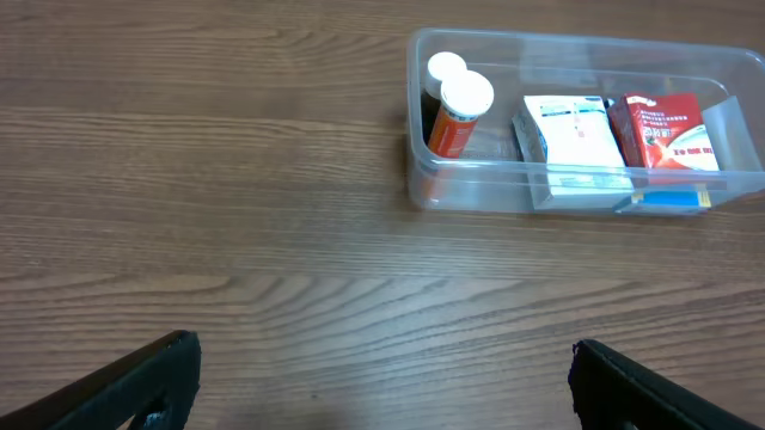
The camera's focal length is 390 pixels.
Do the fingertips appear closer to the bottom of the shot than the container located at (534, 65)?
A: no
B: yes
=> B
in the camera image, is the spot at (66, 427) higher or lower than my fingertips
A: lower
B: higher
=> A
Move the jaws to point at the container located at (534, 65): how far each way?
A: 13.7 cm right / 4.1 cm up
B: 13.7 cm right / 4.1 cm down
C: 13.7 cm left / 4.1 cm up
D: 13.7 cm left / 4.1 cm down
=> A
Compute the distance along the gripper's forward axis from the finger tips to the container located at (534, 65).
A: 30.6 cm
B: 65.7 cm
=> A
